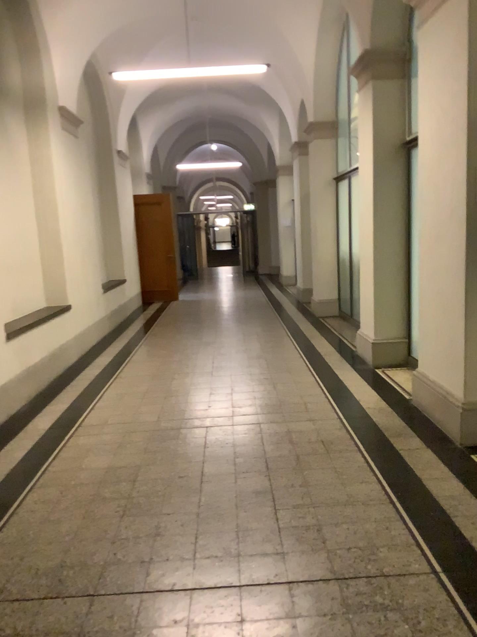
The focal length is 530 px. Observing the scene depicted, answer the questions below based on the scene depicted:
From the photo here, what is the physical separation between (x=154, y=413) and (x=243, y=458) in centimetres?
117

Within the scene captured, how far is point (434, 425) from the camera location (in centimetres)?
368

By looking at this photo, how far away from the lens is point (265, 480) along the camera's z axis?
3.05 meters

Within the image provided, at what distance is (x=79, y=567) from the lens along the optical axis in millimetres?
2344

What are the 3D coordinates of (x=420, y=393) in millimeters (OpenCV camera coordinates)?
(1369, 580, 4004)

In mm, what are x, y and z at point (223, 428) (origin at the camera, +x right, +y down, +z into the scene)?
(-117, 820, 3893)

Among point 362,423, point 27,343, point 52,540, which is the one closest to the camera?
point 52,540

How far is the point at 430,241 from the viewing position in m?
3.72

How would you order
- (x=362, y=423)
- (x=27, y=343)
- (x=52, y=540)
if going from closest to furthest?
(x=52, y=540) → (x=362, y=423) → (x=27, y=343)

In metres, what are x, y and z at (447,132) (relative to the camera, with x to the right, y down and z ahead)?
(1.34, -1.19, 3.39)

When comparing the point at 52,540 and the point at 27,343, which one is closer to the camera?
the point at 52,540

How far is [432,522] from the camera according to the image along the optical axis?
2516mm

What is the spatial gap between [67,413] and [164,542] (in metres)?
2.15

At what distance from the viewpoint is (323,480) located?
3.02 m

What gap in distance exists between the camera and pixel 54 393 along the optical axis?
15.9 feet

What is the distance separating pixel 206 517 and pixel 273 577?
578 millimetres

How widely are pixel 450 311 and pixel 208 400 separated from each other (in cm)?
207

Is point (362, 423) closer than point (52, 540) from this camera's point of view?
No

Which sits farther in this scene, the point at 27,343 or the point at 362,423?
the point at 27,343

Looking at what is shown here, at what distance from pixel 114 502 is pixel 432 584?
1653mm

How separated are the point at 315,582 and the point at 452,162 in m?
2.64

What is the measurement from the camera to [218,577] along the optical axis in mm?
2223

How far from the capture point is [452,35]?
3191 mm
